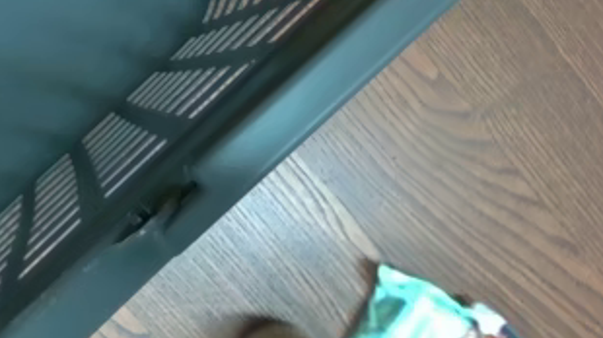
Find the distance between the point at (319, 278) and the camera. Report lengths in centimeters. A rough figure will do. 47cm
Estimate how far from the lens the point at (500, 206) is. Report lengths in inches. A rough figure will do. 20in
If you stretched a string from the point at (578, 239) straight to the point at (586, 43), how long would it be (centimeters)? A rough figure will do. 16cm
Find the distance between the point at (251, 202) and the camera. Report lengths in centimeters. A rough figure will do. 45cm
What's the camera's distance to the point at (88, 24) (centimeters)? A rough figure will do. 40cm
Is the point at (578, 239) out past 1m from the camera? no
